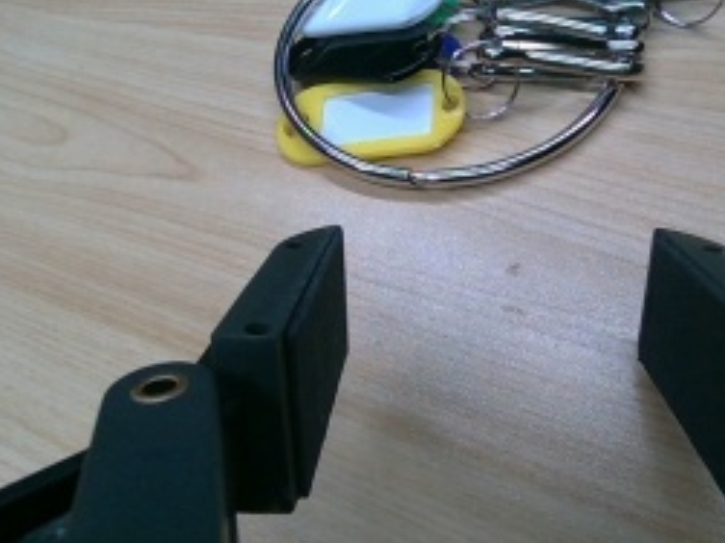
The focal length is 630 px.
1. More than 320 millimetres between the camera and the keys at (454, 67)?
no
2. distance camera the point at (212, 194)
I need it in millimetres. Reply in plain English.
The point at (212, 194) has a depth from the camera of 158 millimetres.
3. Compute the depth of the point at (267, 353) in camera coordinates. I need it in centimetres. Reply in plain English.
In this image, the depth of the point at (267, 353) is roughly 7.0 centimetres.
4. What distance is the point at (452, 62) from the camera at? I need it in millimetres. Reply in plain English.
The point at (452, 62) appears at a camera distance of 142 millimetres.
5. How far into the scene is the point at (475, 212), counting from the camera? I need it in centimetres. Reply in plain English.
The point at (475, 212) is at a depth of 13.4 centimetres.
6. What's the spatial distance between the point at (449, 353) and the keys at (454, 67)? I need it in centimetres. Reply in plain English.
Straight-line distance, the point at (449, 353) to the keys at (454, 67): 7.0 centimetres.
